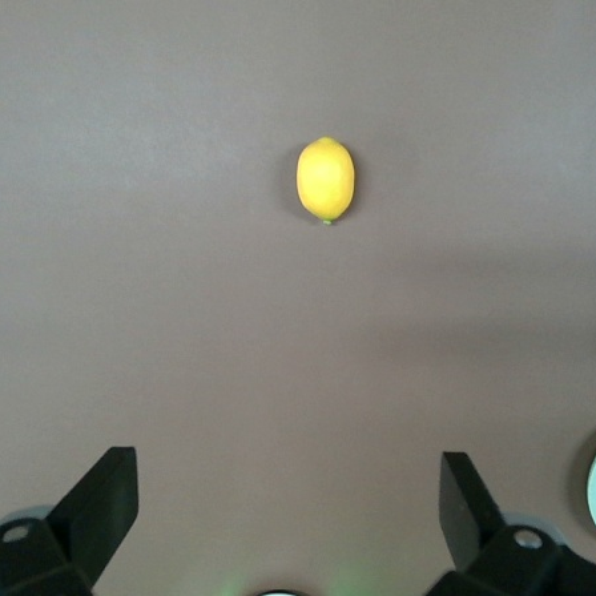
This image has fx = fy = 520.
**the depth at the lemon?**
53.2 cm.

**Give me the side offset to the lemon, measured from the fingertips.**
1.3 cm right.

